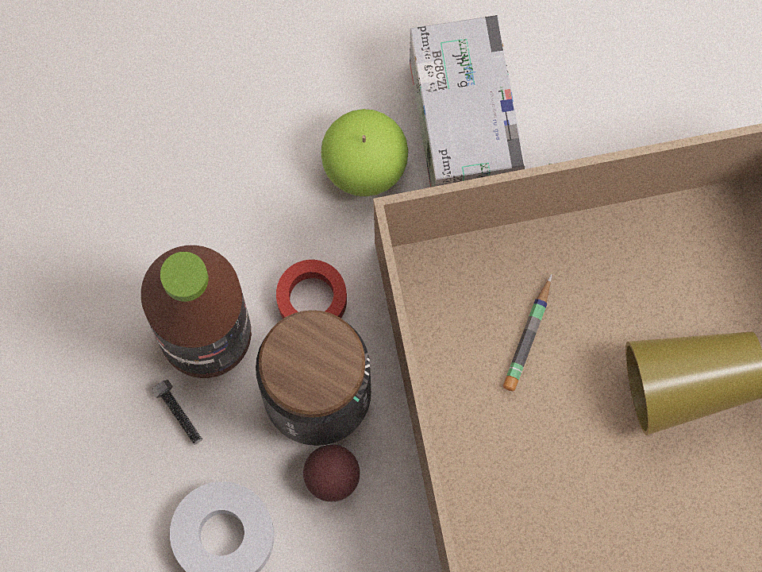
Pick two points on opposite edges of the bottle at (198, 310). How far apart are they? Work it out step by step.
Physical span ≈ 6.4 cm
Edge pixels: (152, 328), (242, 294)
Span in pixels = √((242 - 152)² + (328 - 294)²) = 96 px
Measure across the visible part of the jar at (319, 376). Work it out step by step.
Physical span ≈ 7.6 cm
Edge pixels: (260, 391), (369, 364)
Span in pixels = √((369 - 260)² + (391 - 364)²) = 112 px
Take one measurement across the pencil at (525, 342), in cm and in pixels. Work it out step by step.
Physical span ≈ 9.0 cm
Edge pixels: (508, 389), (551, 274)
Span in pixels = √((551 - 508)² + (389 - 274)²) = 123 px
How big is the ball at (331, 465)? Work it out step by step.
Physical span ≈ 3.9 cm
Edge pixels: (331, 445), (331, 501)
Span in pixels = 501 - 445 = 56 px
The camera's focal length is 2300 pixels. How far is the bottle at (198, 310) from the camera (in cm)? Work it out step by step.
Distance = focal length · physical span / span in pixels = 2300 · 6.4 / 96 = 153.3 cm
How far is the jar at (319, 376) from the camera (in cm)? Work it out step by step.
Distance = focal length · physical span / span in pixels = 2300 · 7.6 / 112 = 156.1 cm
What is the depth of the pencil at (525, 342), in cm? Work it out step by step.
Distance = focal length · physical span / span in pixels = 2300 · 9.0 / 123 = 168.3 cm
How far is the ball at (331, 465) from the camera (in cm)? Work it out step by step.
Distance = focal length · physical span / span in pixels = 2300 · 3.9 / 56 = 160.2 cm
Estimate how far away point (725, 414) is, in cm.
163.4
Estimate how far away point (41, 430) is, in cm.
163.7
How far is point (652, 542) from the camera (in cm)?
161.3
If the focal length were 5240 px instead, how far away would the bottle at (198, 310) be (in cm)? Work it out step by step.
Distance = focal length · physical span / span in pixels = 5240 · 6.4 / 96 = 349.3 cm
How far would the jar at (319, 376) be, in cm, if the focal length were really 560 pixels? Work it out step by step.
Distance = focal length · physical span / span in pixels = 560 · 7.6 / 112 = 38.0 cm
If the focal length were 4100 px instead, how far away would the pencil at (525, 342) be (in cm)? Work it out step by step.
Distance = focal length · physical span / span in pixels = 4100 · 9.0 / 123 = 300.0 cm
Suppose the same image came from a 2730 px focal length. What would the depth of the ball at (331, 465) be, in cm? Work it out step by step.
Distance = focal length · physical span / span in pixels = 2730 · 3.9 / 56 = 190.1 cm
